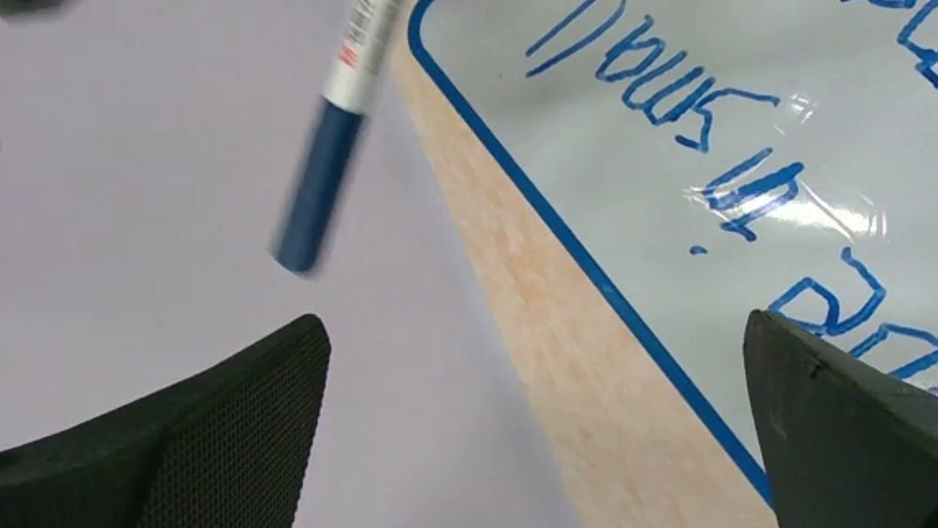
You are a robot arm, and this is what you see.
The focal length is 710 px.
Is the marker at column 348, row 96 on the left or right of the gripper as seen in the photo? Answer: left
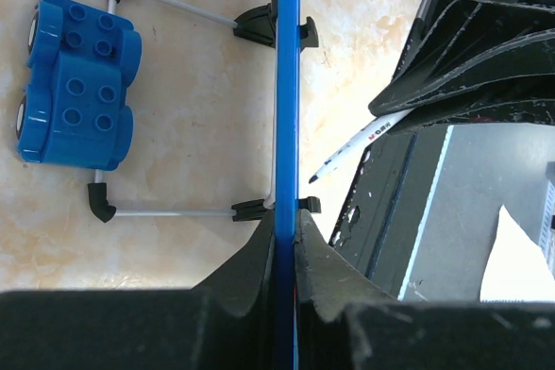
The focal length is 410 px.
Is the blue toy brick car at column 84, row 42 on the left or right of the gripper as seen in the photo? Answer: left
